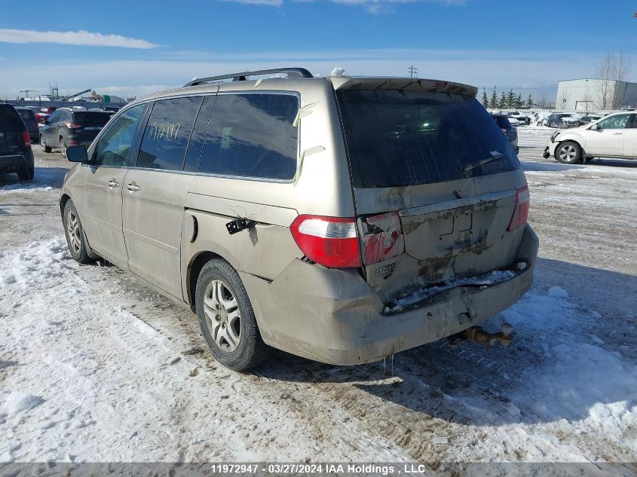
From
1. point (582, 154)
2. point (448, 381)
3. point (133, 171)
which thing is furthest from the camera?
point (582, 154)

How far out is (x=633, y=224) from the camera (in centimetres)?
797

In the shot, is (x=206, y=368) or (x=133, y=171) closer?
(x=206, y=368)

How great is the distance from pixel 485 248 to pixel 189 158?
86.3 inches

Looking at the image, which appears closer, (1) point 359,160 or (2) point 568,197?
(1) point 359,160

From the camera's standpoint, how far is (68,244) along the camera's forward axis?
601cm

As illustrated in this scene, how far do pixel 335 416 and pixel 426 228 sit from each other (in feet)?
4.08

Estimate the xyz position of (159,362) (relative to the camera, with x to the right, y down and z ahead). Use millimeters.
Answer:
(-1146, 891, 3582)

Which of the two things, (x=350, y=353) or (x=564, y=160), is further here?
(x=564, y=160)

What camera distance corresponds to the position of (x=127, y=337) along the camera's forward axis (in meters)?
3.96

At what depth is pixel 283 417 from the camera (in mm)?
2973

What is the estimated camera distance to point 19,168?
11891 millimetres

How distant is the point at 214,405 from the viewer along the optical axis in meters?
3.08

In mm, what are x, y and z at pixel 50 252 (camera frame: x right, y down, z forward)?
(-3341, 169, 6207)

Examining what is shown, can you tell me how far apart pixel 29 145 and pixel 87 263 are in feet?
25.5

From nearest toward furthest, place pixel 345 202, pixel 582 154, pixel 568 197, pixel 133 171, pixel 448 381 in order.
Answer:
pixel 345 202
pixel 448 381
pixel 133 171
pixel 568 197
pixel 582 154

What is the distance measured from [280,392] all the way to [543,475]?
1572mm

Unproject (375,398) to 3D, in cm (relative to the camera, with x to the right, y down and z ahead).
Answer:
(36, 102, 316)

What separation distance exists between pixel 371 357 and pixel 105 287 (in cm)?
342

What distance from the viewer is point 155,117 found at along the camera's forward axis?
4230 millimetres

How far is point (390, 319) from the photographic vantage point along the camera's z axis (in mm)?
2730

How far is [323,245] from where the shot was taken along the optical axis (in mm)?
2643

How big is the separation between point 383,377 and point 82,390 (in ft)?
6.49
